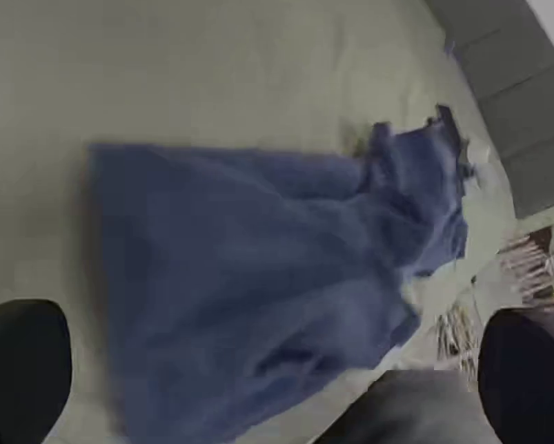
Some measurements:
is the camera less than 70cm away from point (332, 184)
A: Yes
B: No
A
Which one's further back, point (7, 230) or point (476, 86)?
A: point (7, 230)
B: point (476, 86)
B
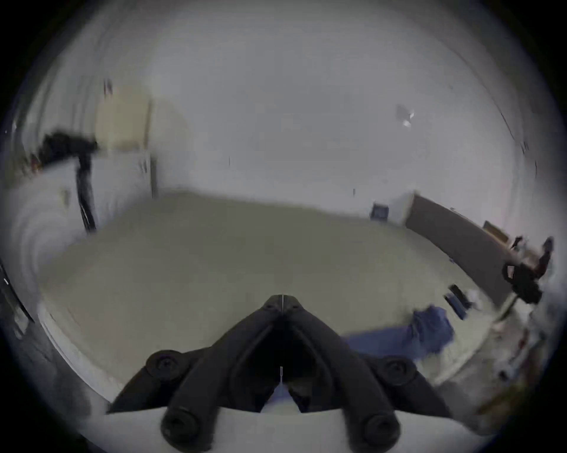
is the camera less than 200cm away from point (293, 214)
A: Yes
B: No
A
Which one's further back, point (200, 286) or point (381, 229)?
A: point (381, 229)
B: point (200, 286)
A
